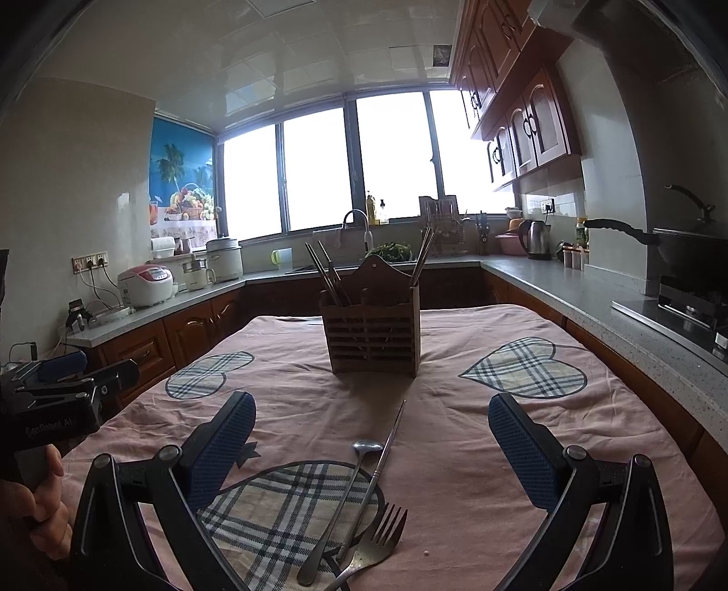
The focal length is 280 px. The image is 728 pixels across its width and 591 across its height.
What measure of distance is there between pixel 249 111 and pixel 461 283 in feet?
7.697

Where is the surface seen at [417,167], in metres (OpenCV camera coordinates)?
(0.381, -1.156, 2.021)

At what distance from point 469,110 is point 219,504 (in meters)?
2.266

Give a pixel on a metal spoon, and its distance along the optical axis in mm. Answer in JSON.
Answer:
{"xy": [339, 505], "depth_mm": 199}

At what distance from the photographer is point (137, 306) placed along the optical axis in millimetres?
1062

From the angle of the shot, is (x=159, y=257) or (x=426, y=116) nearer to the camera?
(x=159, y=257)

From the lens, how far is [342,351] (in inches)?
17.58

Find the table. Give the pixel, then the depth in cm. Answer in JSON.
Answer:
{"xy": [477, 432], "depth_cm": 26.8}

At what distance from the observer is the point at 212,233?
223.4cm

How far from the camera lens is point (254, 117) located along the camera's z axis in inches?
79.10

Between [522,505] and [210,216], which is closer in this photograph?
[522,505]

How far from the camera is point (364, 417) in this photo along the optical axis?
1.079 ft

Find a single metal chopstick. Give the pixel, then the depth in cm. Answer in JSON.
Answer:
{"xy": [377, 468], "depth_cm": 23.7}

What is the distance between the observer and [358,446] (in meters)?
0.272

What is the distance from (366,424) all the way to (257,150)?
105.30 inches

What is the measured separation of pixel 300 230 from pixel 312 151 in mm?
723

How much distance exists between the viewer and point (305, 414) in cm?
34.2

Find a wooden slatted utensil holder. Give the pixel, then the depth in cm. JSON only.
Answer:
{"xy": [371, 334], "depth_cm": 42.4}

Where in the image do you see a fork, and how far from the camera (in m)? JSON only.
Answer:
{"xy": [373, 543], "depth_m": 0.158}

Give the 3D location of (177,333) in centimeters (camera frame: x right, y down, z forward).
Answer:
(-90.5, 10.1, 109.3)

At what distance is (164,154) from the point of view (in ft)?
4.873

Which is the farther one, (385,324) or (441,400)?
(385,324)
